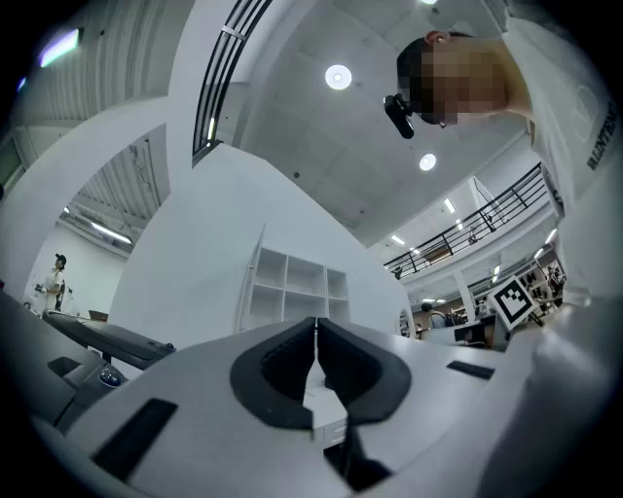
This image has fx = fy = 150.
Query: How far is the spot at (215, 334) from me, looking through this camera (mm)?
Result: 891mm.
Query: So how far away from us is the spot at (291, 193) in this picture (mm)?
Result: 2161mm.
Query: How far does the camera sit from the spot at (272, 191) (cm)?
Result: 194.6cm.
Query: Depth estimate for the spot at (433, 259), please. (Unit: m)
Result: 4.353m.
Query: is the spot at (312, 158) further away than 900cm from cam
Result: No.
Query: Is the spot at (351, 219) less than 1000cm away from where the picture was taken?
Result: Yes.
